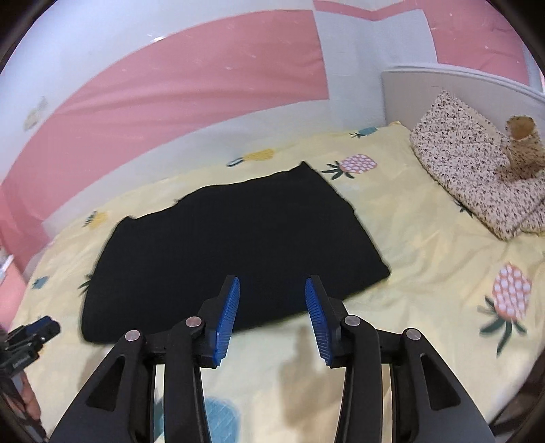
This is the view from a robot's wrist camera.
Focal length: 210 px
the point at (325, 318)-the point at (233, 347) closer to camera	point at (325, 318)
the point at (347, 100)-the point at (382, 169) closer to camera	point at (382, 169)
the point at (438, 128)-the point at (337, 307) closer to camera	point at (337, 307)
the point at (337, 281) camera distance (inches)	9.5
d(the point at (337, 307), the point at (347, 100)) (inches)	35.1
